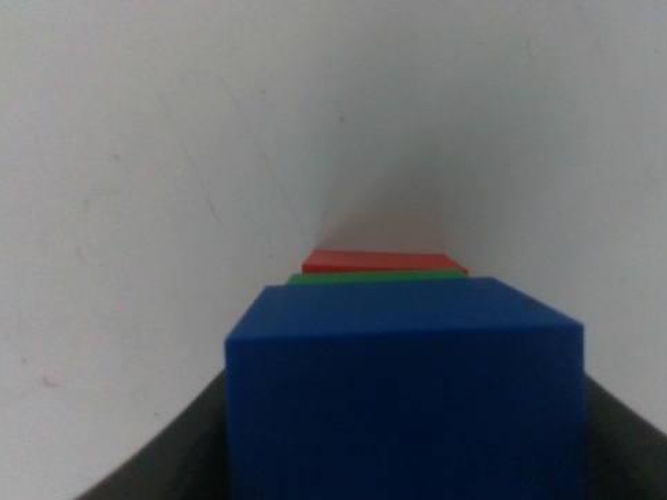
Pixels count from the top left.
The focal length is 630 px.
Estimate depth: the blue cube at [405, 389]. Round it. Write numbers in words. nine centimetres
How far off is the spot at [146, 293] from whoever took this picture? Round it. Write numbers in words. twenty-four centimetres
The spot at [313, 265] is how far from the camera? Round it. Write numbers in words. twenty-three centimetres
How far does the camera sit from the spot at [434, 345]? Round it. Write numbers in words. ten centimetres
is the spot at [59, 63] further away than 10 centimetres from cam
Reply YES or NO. YES
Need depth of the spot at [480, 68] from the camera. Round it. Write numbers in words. twenty-three centimetres
